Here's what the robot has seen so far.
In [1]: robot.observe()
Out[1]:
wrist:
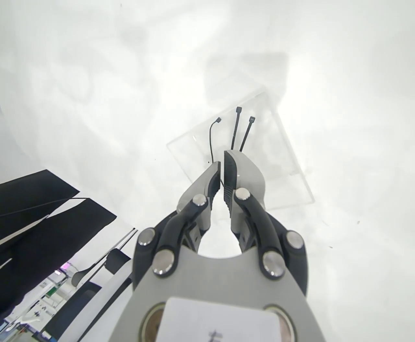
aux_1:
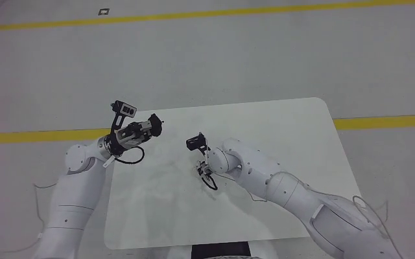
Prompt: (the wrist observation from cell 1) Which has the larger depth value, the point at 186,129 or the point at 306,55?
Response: point at 186,129

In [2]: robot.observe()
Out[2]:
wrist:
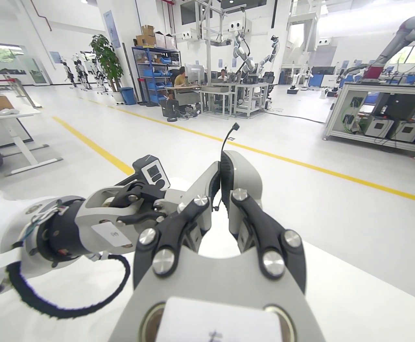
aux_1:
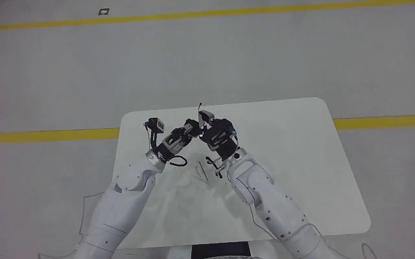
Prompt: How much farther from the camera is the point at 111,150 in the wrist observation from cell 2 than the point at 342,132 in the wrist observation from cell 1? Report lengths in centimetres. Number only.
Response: 215.3

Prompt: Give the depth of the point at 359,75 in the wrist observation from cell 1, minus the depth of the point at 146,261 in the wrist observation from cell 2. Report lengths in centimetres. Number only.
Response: 3.5

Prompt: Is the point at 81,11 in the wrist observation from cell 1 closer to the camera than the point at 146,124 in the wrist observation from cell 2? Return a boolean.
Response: True

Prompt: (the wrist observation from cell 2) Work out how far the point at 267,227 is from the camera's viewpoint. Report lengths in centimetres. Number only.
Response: 8.0

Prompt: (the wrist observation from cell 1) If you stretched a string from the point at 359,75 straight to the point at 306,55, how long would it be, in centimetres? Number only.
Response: 3.9

